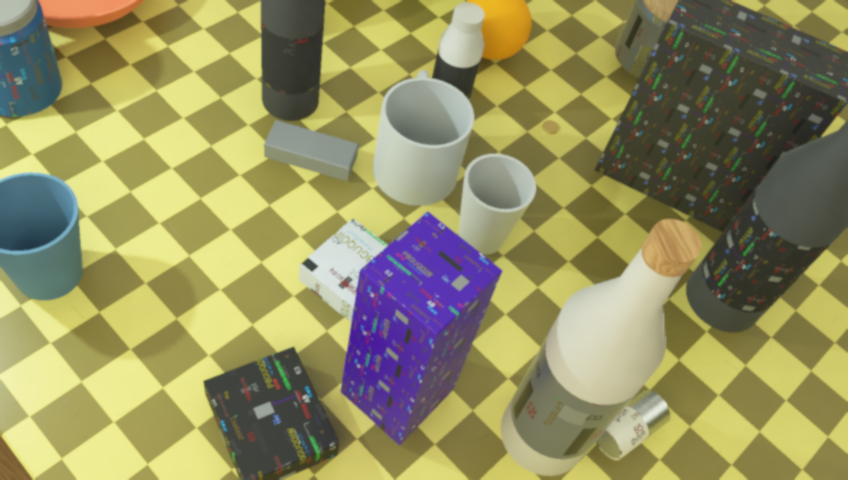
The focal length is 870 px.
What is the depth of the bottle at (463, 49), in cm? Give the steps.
Actual size ~ 4.3 cm
Endpoints: (439, 44), (481, 54)
Apparent size = sqrt((481 - 439)**2 + (54 - 44)**2) = 43 px
Distance from the camera = focal length * actual size / apparent size = 870 * 4.3 / 43 = 87.0 cm
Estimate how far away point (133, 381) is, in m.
0.73
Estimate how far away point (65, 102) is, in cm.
87.8
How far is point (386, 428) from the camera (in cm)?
72.4
